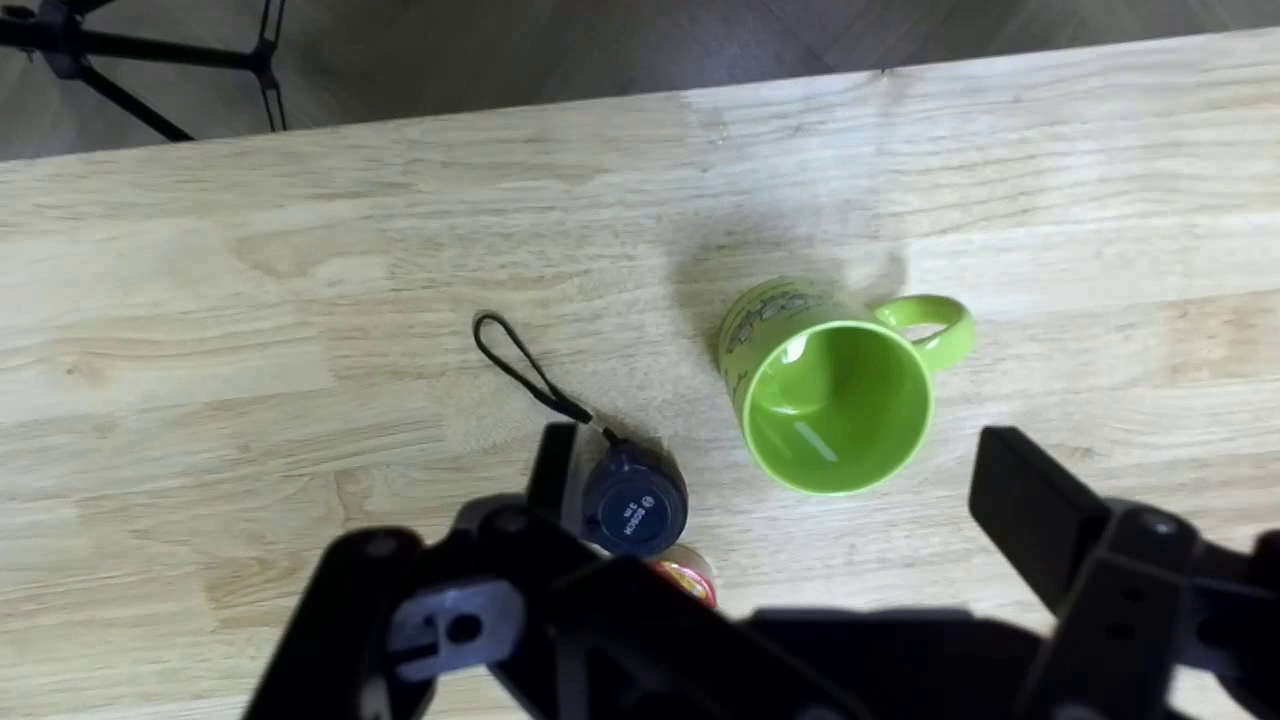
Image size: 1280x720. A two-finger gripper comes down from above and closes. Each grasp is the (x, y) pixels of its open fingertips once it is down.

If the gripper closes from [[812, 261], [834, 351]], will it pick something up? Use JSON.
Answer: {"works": true}

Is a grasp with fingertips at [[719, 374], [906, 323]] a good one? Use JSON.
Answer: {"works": true}

